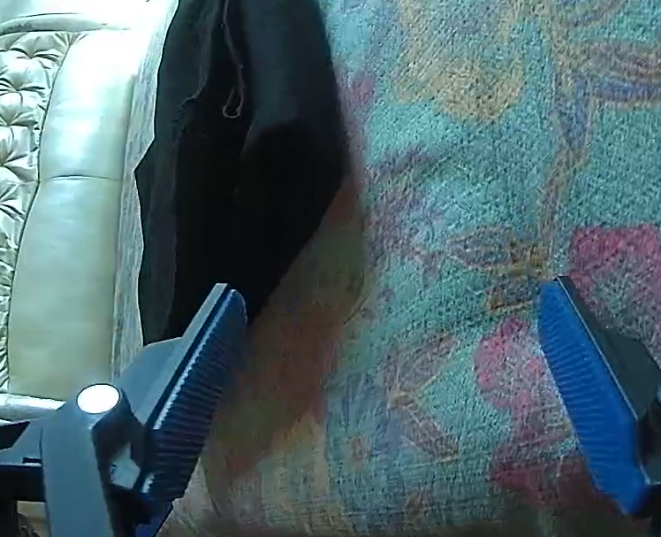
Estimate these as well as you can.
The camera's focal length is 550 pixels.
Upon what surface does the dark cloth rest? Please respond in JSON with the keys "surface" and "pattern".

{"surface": "fabric cover", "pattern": "floral"}

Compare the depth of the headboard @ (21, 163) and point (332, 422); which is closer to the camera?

Point (332, 422).

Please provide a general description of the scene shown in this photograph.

A gripper with two blue, ridged fingers is positioned above a floral-patterned fabric surface. A dark piece of cloth lies on the fabric near the upper left. A pale, glossy padded surface with a tufted section is visible along the left edge.

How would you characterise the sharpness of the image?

The image is somewhat soft and grainy, although the main objects remain recognisable.

